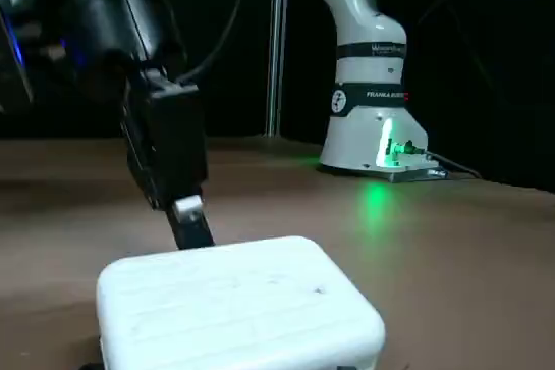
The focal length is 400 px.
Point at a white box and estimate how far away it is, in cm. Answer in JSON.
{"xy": [226, 339], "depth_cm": 13.8}
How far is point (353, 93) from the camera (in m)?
0.641
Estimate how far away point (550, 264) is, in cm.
32.2
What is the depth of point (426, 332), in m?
0.222
